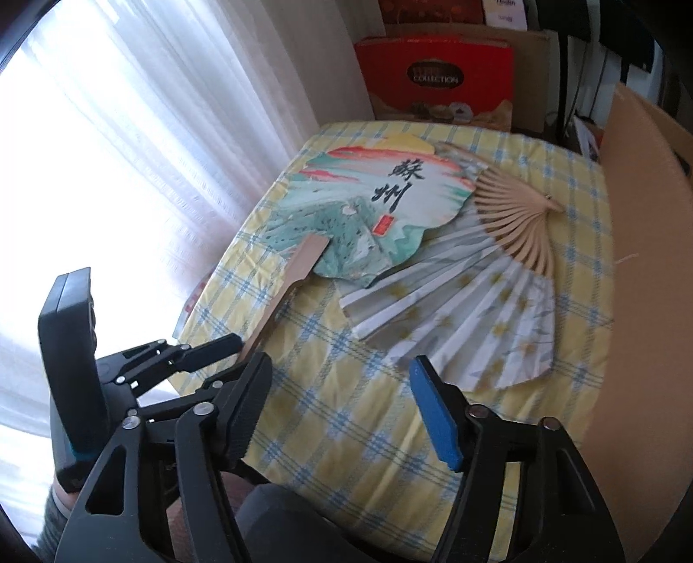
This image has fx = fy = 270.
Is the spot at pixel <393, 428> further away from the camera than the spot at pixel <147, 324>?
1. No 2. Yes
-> 1
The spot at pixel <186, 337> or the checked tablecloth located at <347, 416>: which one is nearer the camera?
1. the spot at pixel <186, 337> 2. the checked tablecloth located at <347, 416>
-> 2
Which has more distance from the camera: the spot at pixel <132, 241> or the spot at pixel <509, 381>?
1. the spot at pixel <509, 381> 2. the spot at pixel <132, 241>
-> 2
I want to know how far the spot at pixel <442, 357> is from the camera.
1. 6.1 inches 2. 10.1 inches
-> 1
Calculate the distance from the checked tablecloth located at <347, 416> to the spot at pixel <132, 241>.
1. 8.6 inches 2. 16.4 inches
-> 2
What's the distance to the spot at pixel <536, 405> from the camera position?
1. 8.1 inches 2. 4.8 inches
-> 2
